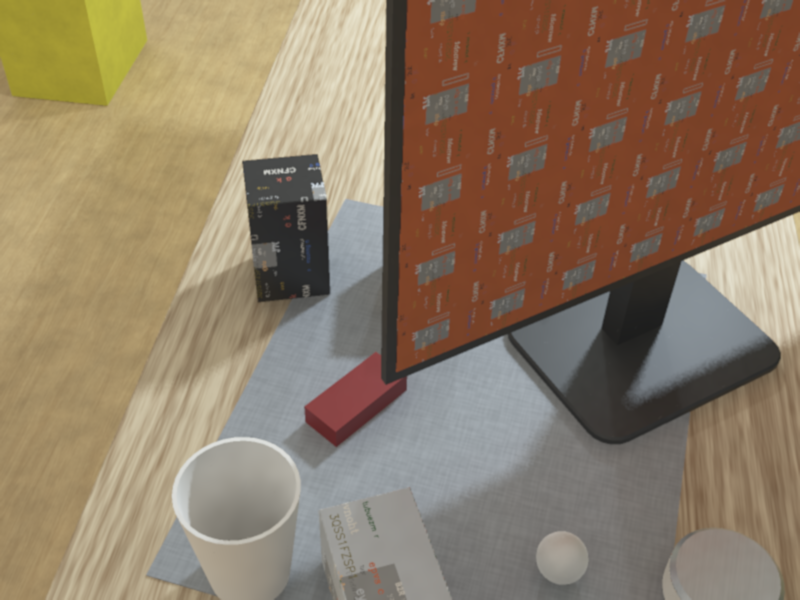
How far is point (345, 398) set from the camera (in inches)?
34.77

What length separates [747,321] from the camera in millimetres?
977

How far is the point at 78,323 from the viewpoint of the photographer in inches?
71.32

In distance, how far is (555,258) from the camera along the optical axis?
2.591ft

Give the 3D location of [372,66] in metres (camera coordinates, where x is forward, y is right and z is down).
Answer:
(1.301, -0.035, -0.301)

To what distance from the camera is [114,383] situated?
1.715 metres

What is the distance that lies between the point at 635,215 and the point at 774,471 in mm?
260

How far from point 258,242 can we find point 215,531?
282 millimetres

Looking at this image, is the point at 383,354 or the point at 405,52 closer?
the point at 405,52

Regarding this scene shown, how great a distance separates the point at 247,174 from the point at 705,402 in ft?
1.536

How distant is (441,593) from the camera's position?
2.287ft

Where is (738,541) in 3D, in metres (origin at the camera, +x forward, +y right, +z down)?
(0.776, 0.260, 0.186)

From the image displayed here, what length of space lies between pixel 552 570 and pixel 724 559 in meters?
0.131

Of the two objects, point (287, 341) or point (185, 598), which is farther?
point (287, 341)

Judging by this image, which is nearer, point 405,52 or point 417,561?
point 405,52

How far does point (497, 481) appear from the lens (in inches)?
33.55

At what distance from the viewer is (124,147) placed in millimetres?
2180
